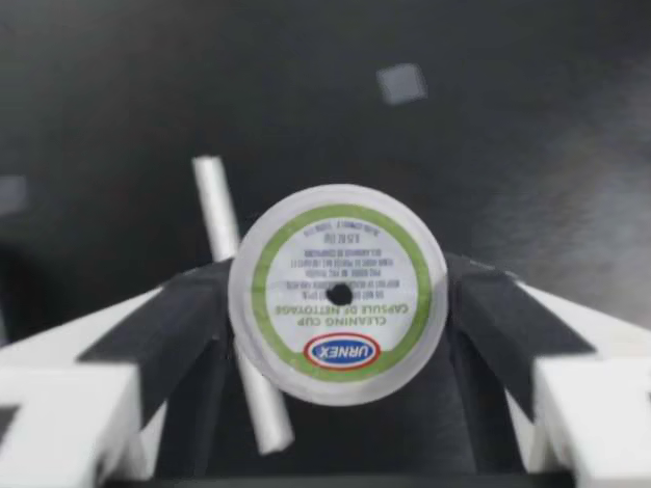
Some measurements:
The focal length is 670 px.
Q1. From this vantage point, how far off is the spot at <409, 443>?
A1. 28.8 cm

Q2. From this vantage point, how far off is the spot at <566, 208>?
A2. 30.0 cm

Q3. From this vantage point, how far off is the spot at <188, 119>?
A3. 33.5 cm

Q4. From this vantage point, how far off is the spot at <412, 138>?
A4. 31.7 cm

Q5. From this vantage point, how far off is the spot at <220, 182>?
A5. 32.5 cm

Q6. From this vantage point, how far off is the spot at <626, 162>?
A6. 30.1 cm

